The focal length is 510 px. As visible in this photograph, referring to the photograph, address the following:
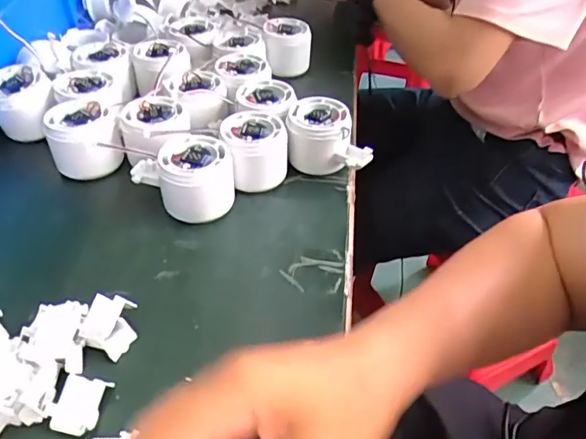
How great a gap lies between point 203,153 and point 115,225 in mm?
102

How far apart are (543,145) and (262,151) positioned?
48.0cm

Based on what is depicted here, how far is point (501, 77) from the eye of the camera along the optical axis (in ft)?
2.206

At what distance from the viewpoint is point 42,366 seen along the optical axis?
0.307 m

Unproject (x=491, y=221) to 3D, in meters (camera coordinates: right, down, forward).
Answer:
(0.308, 0.002, 0.782)

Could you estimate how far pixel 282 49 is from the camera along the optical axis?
591 mm

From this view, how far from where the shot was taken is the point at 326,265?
39.0cm

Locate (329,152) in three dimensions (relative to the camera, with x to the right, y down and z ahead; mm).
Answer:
(32, -60, 456)

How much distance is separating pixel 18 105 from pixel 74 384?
28.3 cm

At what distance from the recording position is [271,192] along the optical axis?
1.484ft

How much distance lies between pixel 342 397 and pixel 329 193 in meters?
0.252

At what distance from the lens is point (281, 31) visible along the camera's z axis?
23.40 inches

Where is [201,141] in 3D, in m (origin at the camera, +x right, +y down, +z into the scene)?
(-0.075, -0.064, 0.422)

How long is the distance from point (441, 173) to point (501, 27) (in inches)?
9.73

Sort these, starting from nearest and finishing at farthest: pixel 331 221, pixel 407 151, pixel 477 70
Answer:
pixel 331 221 → pixel 477 70 → pixel 407 151

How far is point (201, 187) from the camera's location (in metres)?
0.396

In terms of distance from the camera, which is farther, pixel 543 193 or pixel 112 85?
pixel 543 193

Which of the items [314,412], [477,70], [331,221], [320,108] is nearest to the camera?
[314,412]

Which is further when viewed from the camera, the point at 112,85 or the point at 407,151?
the point at 407,151

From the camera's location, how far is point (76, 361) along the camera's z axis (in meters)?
0.319

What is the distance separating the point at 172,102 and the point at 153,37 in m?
0.155

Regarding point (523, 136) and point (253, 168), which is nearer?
point (253, 168)

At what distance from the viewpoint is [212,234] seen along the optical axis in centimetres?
41.4
